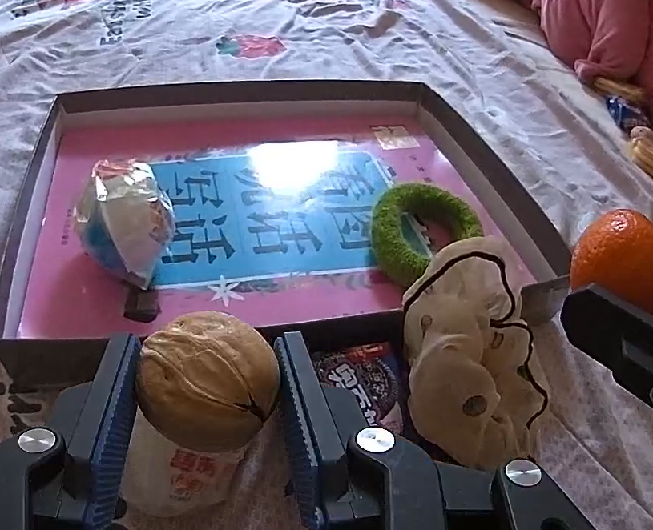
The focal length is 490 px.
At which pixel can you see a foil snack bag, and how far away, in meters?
(124, 222), 0.215 meters

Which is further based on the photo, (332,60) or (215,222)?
(332,60)

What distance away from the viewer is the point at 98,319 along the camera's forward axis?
22.2 cm

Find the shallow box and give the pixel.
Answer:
(60,351)

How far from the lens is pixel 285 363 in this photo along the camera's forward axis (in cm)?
11.1

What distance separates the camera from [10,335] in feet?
0.625

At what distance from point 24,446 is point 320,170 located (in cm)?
28.8

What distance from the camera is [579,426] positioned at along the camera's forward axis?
0.233 metres

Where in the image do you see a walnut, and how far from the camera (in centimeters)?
(208,380), 10.1 centimeters

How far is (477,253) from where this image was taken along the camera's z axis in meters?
0.188

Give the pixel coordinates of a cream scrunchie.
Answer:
[469, 359]

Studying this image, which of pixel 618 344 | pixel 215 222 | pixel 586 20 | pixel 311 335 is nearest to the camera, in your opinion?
pixel 618 344

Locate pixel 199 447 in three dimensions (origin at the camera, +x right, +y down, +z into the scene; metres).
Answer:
(-0.027, 0.043, 0.106)

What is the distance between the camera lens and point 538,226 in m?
0.296

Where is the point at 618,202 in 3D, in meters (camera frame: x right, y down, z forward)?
(0.269, -0.048, 0.389)

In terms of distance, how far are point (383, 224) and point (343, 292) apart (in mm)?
45

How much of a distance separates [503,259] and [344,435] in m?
0.132

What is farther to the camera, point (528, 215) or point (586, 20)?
point (586, 20)

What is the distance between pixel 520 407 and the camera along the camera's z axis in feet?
0.670

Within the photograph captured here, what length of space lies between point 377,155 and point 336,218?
84 millimetres

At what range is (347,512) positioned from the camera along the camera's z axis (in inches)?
2.96

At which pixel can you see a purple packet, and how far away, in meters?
(360, 375), 0.207 meters

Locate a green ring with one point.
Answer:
[425,222]
